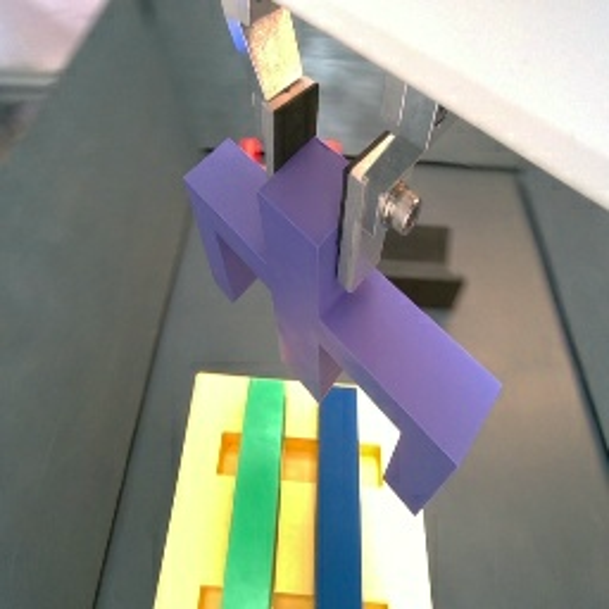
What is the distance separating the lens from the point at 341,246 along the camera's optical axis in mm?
140

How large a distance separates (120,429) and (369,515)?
0.898 feet

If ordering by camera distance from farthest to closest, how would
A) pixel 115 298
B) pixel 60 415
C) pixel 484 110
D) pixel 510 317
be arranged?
1. pixel 510 317
2. pixel 115 298
3. pixel 60 415
4. pixel 484 110

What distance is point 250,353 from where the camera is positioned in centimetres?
47.6

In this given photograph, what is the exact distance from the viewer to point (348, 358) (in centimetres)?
16.0

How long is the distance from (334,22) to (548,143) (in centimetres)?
4.5

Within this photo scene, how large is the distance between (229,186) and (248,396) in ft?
0.647

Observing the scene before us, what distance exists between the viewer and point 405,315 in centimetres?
16.1

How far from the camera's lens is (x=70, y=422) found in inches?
14.62

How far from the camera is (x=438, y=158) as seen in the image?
635 mm

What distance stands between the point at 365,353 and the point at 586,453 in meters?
0.411

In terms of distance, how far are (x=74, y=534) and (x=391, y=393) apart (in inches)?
13.69

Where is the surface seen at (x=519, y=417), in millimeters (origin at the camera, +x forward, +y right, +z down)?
(435, 262, 98)

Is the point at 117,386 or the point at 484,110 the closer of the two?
the point at 484,110

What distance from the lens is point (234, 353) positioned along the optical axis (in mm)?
476

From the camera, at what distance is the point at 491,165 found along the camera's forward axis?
62.7 centimetres

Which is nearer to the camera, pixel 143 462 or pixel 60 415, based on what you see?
pixel 60 415

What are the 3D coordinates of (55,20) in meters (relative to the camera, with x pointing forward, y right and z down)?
(0.680, -0.445, -0.397)

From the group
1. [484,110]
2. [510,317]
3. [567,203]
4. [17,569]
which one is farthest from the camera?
[567,203]

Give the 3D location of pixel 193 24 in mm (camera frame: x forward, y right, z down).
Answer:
(629, -176, -361)

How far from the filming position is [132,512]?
390mm

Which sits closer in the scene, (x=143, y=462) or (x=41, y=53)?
(x=143, y=462)

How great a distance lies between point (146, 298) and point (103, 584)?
0.794 feet
